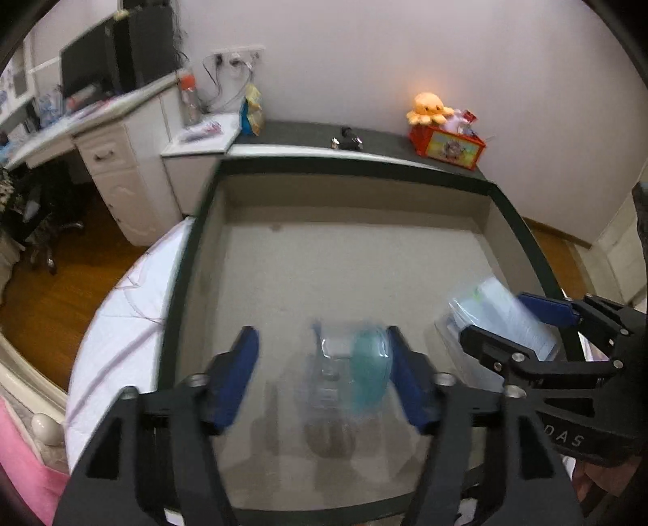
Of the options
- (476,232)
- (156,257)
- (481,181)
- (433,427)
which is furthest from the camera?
(476,232)

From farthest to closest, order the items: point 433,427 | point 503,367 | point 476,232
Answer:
point 476,232 → point 503,367 → point 433,427

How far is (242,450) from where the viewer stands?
0.112 m

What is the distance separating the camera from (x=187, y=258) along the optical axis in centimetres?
13.8

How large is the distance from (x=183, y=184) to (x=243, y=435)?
1.096 m

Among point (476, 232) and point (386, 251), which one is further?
point (476, 232)

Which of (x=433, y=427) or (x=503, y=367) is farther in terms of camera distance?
(x=503, y=367)

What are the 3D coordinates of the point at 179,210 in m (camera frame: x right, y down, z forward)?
(-0.678, -0.274, 1.061)

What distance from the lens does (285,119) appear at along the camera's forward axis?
1071 mm

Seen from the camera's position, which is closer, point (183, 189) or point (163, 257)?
point (163, 257)

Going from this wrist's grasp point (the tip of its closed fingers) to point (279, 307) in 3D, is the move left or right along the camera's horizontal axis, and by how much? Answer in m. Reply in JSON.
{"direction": "left", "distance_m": 0.027}

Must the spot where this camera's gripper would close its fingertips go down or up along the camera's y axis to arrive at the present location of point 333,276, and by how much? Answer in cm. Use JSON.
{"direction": "up", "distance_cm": 2.8}

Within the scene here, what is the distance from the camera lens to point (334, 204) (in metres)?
0.226

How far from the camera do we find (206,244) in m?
0.170

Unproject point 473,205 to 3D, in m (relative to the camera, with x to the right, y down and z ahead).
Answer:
(0.169, -0.066, 0.228)

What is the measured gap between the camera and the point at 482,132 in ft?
3.301

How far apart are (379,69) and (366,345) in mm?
1206

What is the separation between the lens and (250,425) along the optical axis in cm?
12.3

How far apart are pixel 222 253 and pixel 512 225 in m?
0.271

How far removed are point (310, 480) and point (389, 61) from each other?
1289 mm

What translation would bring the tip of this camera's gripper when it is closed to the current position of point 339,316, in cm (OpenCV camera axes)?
(1.5, 0.0, 4.1)

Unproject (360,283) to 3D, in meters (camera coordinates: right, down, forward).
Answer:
(0.032, 0.012, 0.189)

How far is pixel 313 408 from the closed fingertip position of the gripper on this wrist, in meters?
0.050

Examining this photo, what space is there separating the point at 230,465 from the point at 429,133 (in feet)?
3.837

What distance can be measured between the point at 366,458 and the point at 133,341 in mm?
179

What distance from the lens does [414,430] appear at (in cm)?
12.6

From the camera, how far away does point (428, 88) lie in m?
0.878
